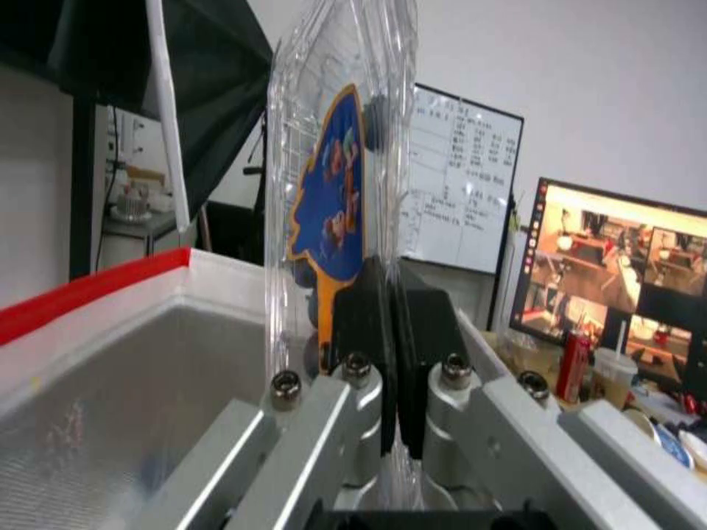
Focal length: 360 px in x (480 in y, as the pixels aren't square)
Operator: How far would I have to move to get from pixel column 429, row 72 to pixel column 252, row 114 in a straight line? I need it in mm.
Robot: 1723
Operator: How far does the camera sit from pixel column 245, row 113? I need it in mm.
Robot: 1107
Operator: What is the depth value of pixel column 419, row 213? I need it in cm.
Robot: 252.8
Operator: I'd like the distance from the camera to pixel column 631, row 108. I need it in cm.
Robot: 273.8
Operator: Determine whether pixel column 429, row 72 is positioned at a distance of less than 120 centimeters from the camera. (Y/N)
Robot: N
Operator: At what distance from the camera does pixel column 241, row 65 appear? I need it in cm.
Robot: 107.1
